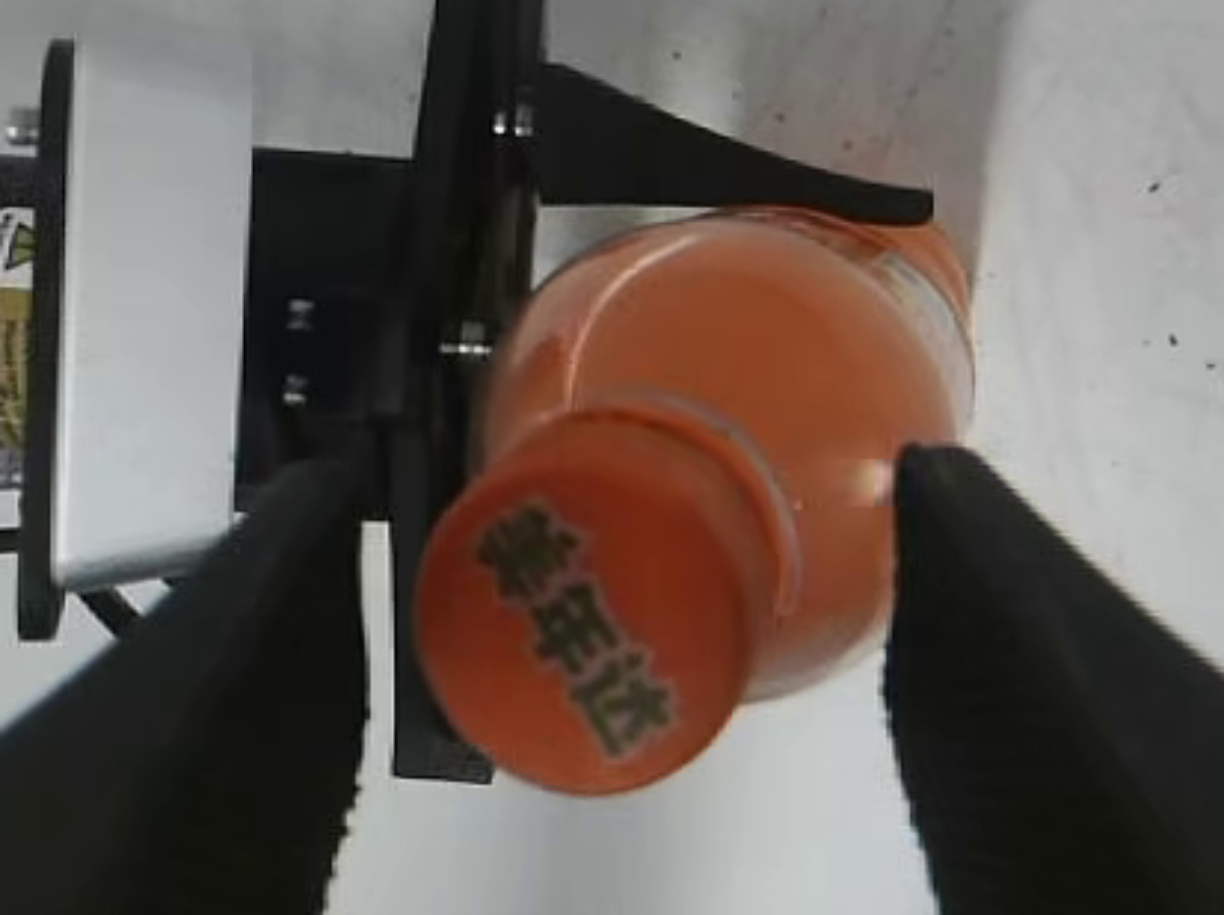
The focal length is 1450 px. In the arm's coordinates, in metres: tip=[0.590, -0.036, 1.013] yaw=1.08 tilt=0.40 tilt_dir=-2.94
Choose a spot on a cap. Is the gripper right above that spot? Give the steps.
Cap: at (603, 629)
Where the gripper would land: (629, 568)
Error right in the image ≈ 0.001 m
Error up in the image ≈ -0.003 m
Image right, in the arm's axes = (cos(yaw), sin(yaw)) = (cos(1.08), sin(1.08)) = (0.471, 0.882)
Image up, in the arm's axes = (-sin(yaw), cos(yaw)) = (-0.882, 0.471)
Move = error right * image right + error up * image up = 0.001 * (0.471, 0.882) + (-0.003) * (-0.882, 0.471) = (0.003, -0.001) m
New position = tip + move = (0.590, -0.036) + (0.003, -0.001) = (0.593, -0.037) m
Length of the move = sqrt(0.003^2 + (-0.001)^2) = 0.003 m
Lined up (within 0.02 m)? 0.003 < 0.02, so yes
